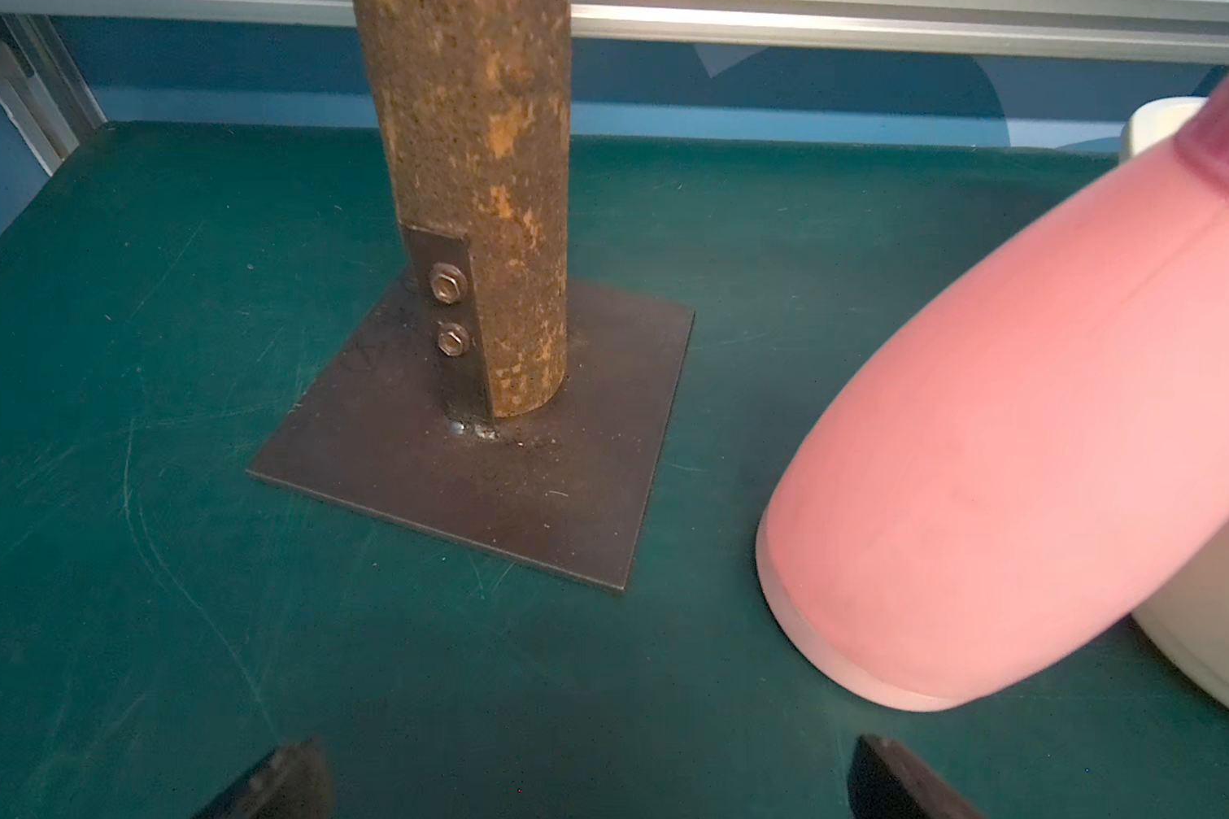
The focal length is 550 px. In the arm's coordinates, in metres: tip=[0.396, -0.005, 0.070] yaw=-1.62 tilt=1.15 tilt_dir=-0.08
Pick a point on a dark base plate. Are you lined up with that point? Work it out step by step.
Dark base plate: at (538, 493)
Spot straight below the gripper: (580, 793)
Gap right in the picture ≈ -0.016 m
Gap up in the picture ≈ 0.082 m
Picture right, in the arm's axes = (cos(yaw), sin(yaw)) = (cos(-1.62), sin(-1.62)) = (-0.049, -0.999)
Picture up, in the arm's axes = (-sin(yaw), cos(yaw)) = (0.999, -0.049)
Move = gap right × picture right + gap up × picture up = -0.016 × (-0.049, -0.999) + 0.082 × (0.999, -0.049) = (0.083, 0.012) m
Target = tip + move = (0.396, -0.005) + (0.083, 0.012) = (0.479, 0.007) m
Distance to move = √(0.083² + 0.012²) = 0.084 m
Lined up (within 0.02 m)? 0.084 ≥ 0.02, so no
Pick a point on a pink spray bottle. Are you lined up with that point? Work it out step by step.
Pink spray bottle: at (1042, 446)
Spot straight below the gripper: (580, 793)
Gap right in the picture ≈ 0.081 m
Gap up in the picture ≈ 0.039 m
Picture right, in the arm's axes = (cos(yaw), sin(yaw)) = (cos(-1.62), sin(-1.62)) = (-0.049, -0.999)
Picture up, in the arm's axes = (-sin(yaw), cos(yaw)) = (0.999, -0.049)
Move = gap right × picture right + gap up × picture up = 0.081 × (-0.049, -0.999) + 0.039 × (0.999, -0.049) = (0.035, -0.083) m
Target = tip + move = (0.396, -0.005) + (0.035, -0.083) = (0.431, -0.088) m
Distance to move = √(0.035² + (-0.083)²) = 0.090 m
Lined up (within 0.02 m)? 0.090 ≥ 0.02, so no
